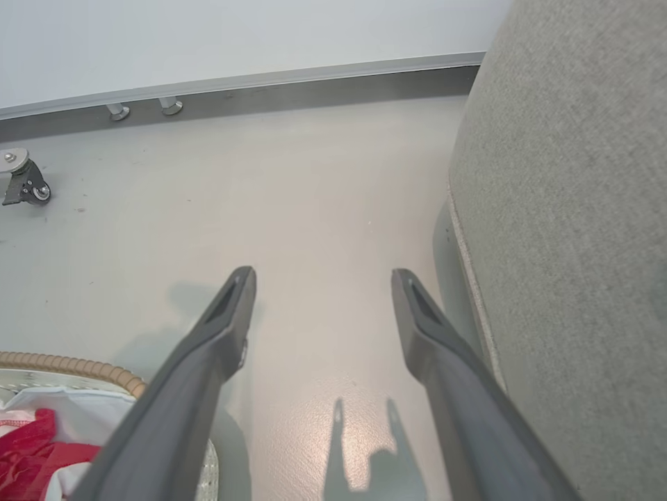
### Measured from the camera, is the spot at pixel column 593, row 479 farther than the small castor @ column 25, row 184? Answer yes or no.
no

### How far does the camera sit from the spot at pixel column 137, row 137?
56.9 centimetres

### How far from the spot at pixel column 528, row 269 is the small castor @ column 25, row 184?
62.7 centimetres

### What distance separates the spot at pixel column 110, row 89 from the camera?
50.2 centimetres

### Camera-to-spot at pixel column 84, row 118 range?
61.0 centimetres

